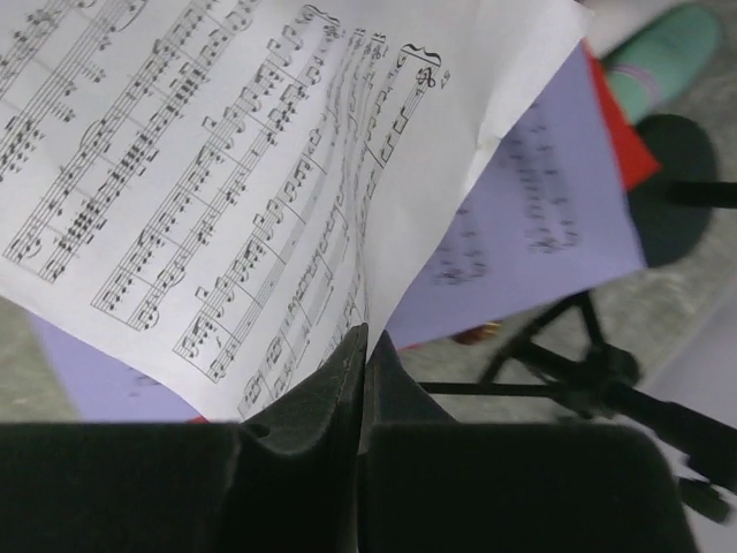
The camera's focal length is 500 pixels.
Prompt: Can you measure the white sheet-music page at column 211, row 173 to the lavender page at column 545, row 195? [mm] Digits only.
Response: 169

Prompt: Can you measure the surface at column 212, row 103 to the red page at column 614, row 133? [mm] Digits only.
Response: 214

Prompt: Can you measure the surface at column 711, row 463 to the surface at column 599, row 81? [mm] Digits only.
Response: 198

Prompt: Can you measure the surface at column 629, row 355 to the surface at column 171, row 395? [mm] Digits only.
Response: 238

